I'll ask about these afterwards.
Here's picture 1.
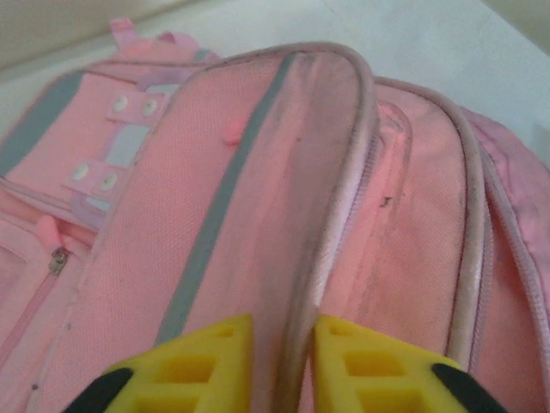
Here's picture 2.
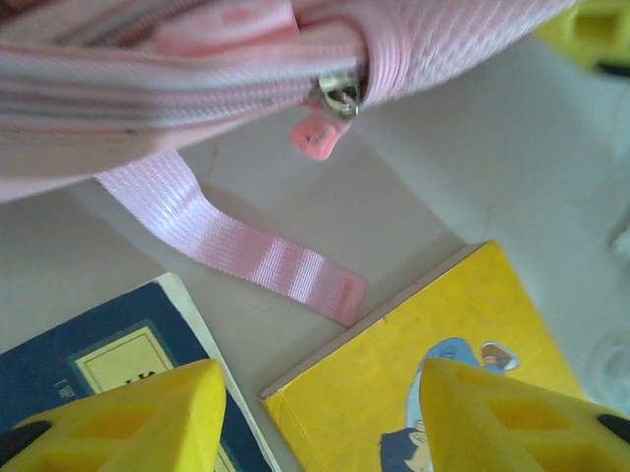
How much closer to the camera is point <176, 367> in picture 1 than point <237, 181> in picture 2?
125 mm
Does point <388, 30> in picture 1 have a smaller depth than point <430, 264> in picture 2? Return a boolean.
false
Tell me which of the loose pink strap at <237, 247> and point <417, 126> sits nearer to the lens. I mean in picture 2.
the loose pink strap at <237, 247>
